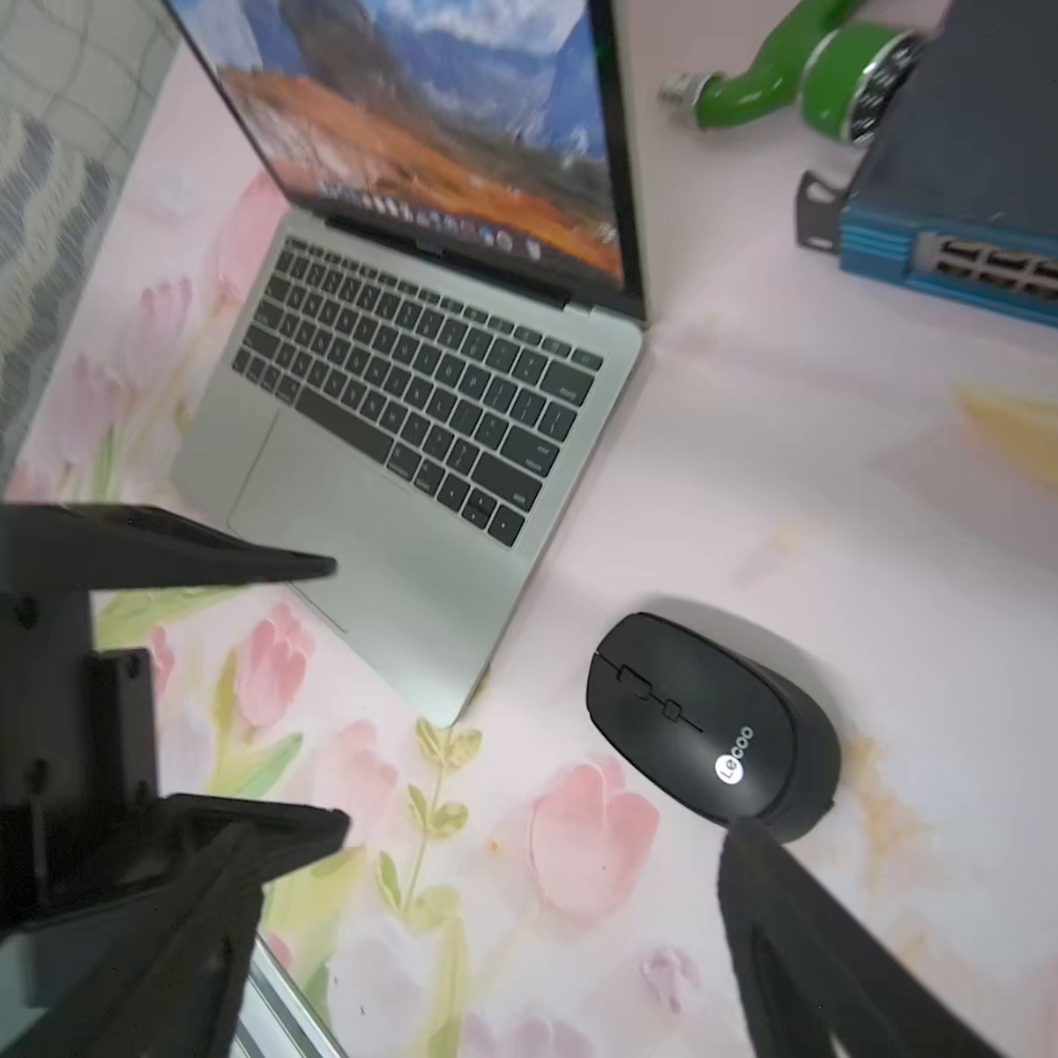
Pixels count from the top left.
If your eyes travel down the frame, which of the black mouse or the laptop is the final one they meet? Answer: the black mouse
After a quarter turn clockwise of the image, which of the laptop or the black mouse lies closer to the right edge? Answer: the laptop
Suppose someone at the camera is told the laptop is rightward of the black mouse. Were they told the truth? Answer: no
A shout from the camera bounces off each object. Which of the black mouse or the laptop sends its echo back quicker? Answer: the black mouse
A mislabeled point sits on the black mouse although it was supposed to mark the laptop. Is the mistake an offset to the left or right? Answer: right
